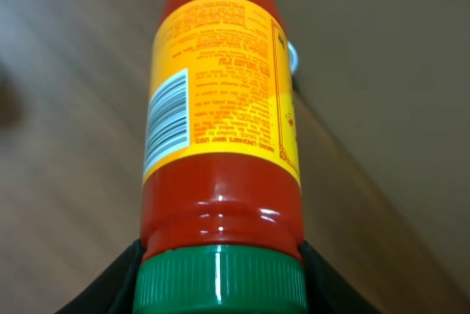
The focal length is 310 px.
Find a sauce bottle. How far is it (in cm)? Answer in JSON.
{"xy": [223, 230], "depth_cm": 6.7}
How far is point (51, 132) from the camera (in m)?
0.319
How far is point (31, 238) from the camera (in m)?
0.291
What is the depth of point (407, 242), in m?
0.519
